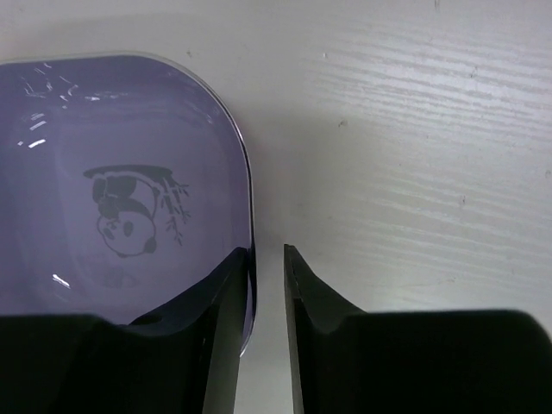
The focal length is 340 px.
From the camera's point of view, is the surface at [199, 103] more than 7 centimetres away?
Yes.
From the camera's point of view, is the surface at [129, 62] more than 30 centimetres away?
No.
From the camera's point of view, is the surface at [24, 182] more than 10 centimetres away?
Yes.
